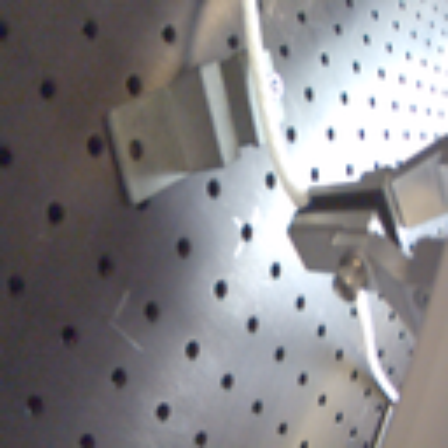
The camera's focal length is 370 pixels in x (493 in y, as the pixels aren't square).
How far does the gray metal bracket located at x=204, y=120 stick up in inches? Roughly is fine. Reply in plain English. It's 1 inch tall.
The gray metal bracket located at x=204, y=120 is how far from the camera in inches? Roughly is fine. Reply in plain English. 5 inches.
